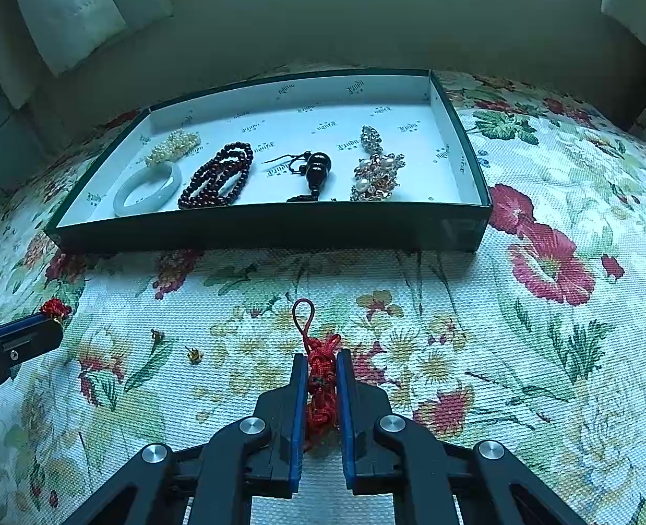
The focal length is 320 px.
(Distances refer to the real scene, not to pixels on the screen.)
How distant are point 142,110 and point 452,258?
614 millimetres

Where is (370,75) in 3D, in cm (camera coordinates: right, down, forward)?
(4.8, -19.1, 28.3)

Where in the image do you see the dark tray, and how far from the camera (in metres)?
(266, 237), 0.182 metres

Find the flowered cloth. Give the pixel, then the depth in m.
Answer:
[553,378], 0.118 m

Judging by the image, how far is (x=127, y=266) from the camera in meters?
0.20

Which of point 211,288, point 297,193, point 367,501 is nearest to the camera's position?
point 367,501

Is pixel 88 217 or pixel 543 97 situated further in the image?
pixel 543 97

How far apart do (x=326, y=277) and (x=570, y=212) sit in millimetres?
184

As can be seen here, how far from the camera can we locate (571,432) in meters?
0.10

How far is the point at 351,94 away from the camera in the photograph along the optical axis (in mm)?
301

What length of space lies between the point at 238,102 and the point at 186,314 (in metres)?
0.26

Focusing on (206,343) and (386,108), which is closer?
(206,343)

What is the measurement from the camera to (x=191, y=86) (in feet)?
1.63

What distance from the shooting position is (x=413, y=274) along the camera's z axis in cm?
16.7

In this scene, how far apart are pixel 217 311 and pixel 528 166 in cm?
25.3

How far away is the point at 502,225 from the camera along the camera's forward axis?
0.18m

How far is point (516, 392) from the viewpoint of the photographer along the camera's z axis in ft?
0.39

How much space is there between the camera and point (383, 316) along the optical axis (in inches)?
6.05

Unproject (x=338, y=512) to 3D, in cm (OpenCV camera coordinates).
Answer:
(0.6, 10.0, 9.9)
